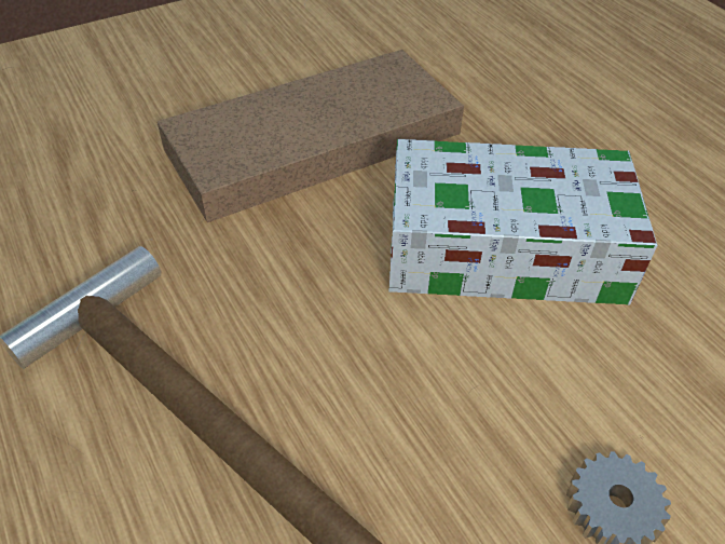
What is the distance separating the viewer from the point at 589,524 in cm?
39.5

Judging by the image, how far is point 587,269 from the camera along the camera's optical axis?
494mm

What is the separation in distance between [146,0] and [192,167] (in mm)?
2101

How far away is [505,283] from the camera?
51.0 centimetres

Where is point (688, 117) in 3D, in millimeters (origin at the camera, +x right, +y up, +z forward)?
(310, 147, 675)

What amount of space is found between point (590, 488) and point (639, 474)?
1.24 inches

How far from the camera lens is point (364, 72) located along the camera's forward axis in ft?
2.164

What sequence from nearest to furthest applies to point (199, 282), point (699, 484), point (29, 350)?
point (699, 484) < point (29, 350) < point (199, 282)

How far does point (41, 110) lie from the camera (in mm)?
667

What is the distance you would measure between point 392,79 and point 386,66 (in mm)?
22

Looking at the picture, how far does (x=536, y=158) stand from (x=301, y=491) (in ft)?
0.968

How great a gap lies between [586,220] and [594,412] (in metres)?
0.129

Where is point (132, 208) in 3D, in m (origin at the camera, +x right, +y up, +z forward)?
(-0.186, 0.051, 0.581)

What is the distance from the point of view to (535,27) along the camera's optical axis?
781mm

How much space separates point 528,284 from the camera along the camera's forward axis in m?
0.509

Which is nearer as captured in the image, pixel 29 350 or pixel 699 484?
pixel 699 484

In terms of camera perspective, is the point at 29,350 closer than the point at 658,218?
Yes

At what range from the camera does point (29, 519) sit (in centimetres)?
40.9

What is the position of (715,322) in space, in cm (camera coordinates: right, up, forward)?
(25.3, -3.6, 51.0)

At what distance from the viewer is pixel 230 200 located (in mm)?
566

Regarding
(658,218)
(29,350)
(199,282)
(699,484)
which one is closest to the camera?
(699,484)

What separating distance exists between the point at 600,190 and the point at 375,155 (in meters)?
0.196
